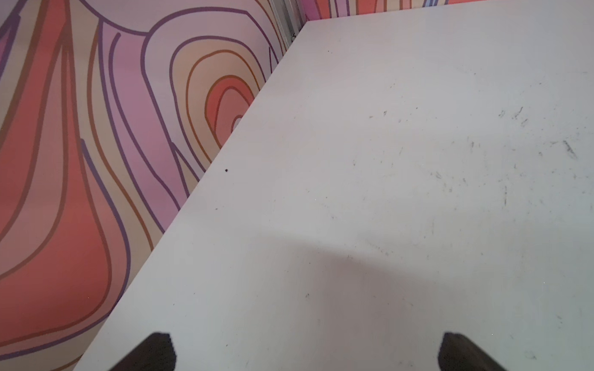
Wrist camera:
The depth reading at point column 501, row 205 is 19.3 cm.
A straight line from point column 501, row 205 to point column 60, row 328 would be 37.1 cm long.
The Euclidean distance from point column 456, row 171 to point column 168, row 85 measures 29.9 cm.
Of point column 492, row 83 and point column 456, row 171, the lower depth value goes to point column 456, row 171.
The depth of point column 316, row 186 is 25.7 cm.
